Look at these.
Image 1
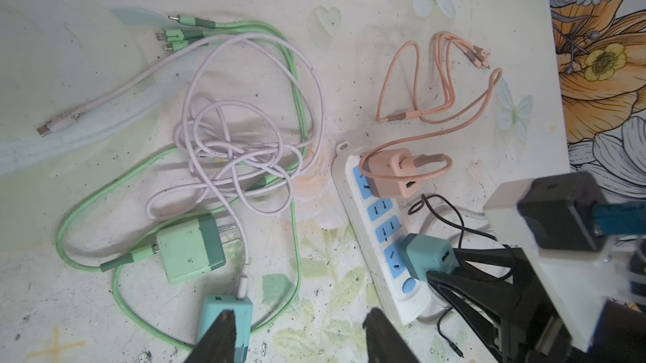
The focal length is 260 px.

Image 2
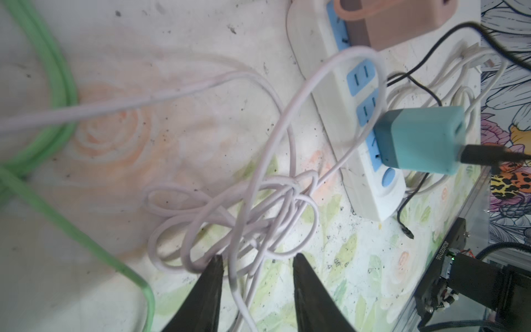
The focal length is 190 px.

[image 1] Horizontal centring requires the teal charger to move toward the right.
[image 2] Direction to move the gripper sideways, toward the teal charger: right.
